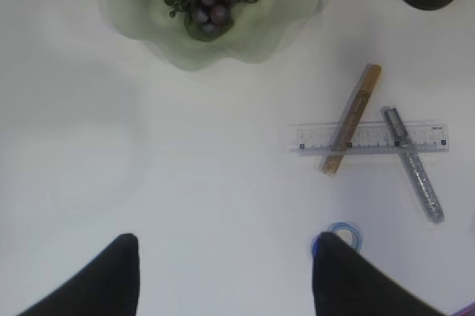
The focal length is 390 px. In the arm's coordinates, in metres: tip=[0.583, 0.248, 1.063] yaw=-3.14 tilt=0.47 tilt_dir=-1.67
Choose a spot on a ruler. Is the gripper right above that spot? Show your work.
Ruler: pixel (371, 135)
Spot straight below the gripper: (207, 215)
Gap right in the image ≈ 0.175 m
Gap up in the image ≈ 0.087 m
Image right, in the arm's axes = (cos(yaw), sin(yaw)) = (cos(-3.14), sin(-3.14)) = (-1.000, -0.002)
Image up, in the arm's axes = (-sin(yaw), cos(yaw)) = (0.002, -1.000)
Move = gap right × image right + gap up × image up = 0.175 × (-1.000, -0.002) + 0.087 × (0.002, -1.000) = (-0.175, -0.087) m
Target = tip + move = (0.583, 0.248) + (-0.175, -0.087) = (0.408, 0.161) m
Length of the move = √((-0.175)² + (-0.087)²) = 0.195 m
Lined up (within 0.02 m)? 0.195 ≥ 0.02, so no
